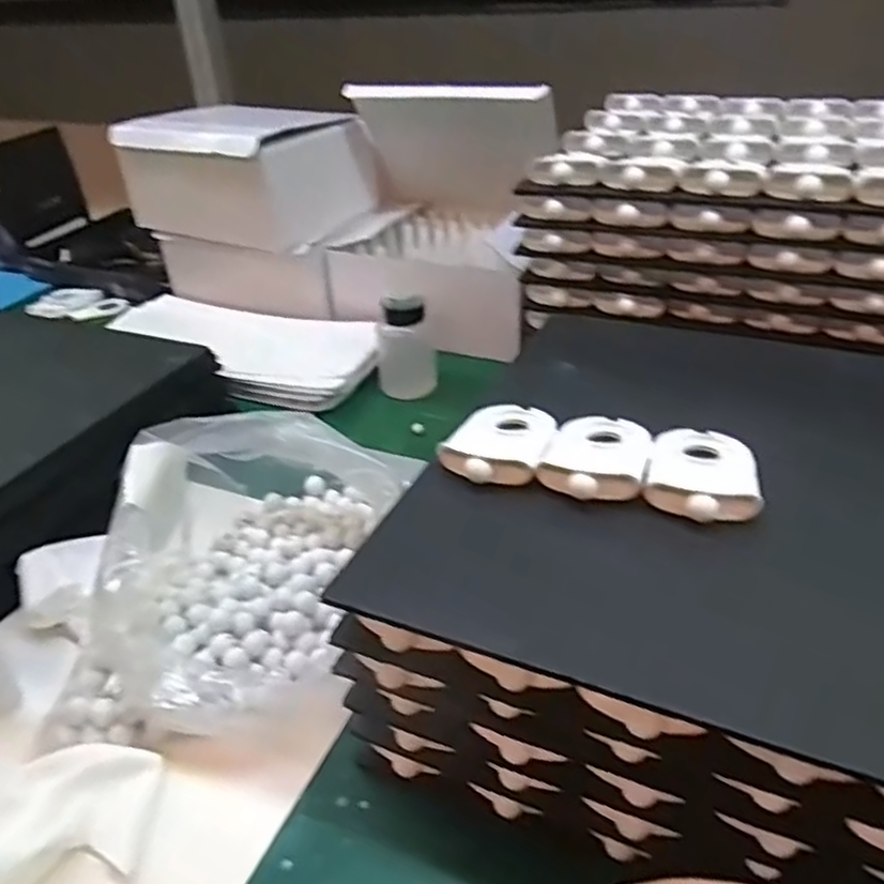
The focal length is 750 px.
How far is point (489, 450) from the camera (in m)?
0.46
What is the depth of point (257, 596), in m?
0.48
